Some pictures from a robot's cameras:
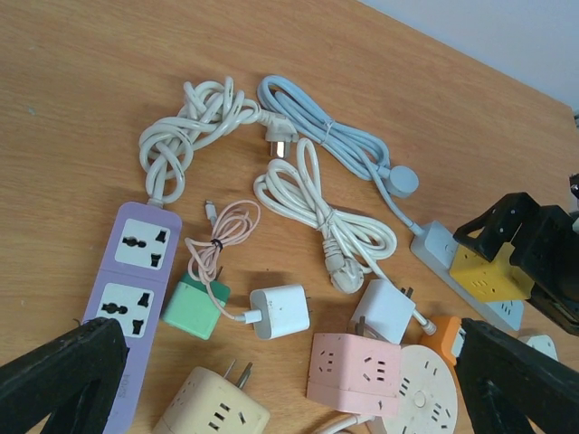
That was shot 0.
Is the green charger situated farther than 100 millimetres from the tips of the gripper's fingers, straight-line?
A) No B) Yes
B) Yes
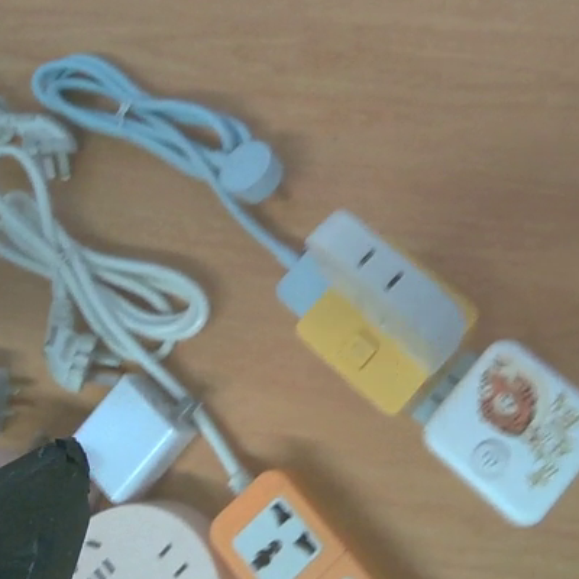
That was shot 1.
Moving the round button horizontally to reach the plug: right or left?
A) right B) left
B) left
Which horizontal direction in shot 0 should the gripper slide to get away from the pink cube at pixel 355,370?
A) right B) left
B) left
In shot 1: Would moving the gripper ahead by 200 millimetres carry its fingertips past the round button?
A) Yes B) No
A) Yes
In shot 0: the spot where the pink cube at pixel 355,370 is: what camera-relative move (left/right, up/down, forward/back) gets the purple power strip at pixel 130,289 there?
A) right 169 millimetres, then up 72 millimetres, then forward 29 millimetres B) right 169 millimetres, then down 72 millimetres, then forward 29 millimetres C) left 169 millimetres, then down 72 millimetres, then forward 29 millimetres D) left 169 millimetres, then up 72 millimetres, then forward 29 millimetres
B) right 169 millimetres, then down 72 millimetres, then forward 29 millimetres
